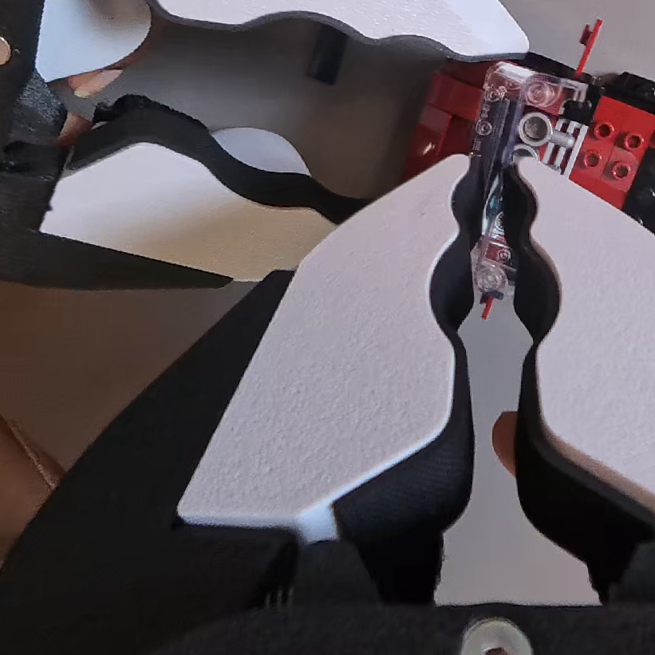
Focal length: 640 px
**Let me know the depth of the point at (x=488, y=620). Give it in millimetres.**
56

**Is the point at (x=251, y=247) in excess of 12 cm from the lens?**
yes

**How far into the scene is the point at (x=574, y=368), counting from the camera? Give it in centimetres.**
7.7

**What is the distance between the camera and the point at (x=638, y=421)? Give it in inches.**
2.7

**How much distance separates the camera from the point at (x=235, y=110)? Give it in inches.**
8.2

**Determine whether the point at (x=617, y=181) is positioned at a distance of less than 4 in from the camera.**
no

